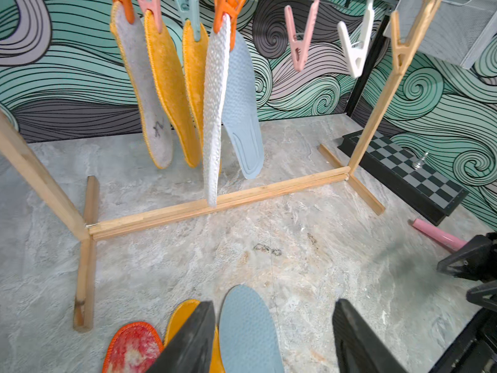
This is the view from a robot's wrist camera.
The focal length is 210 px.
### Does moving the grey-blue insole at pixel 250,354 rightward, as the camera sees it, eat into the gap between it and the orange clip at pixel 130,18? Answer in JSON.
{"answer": "no"}

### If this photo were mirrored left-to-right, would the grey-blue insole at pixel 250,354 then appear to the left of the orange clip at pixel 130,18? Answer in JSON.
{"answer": "yes"}

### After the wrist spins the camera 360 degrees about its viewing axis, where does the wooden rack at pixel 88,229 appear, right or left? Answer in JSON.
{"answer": "left"}

